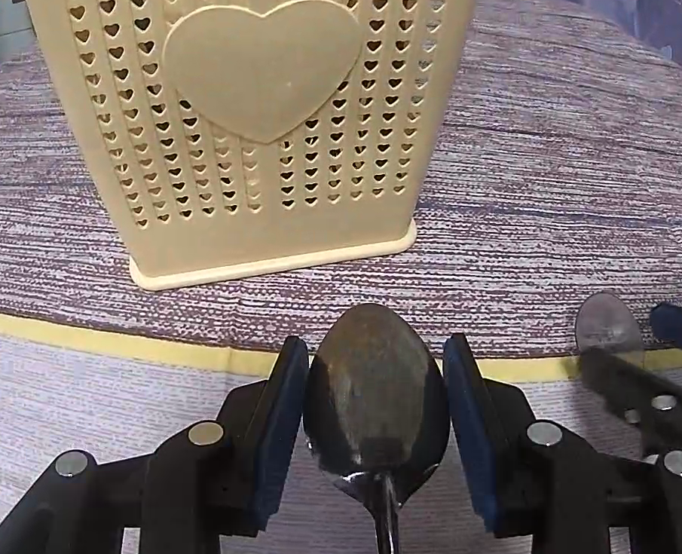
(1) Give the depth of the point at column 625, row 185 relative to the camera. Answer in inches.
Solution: Maybe 9.8 inches.
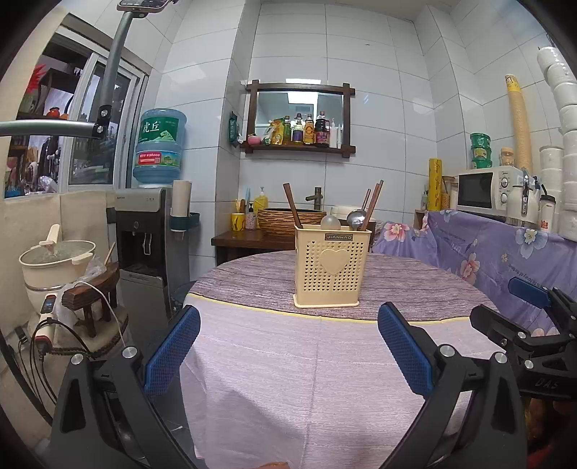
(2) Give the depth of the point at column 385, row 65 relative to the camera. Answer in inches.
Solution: Maybe 47.8 inches.
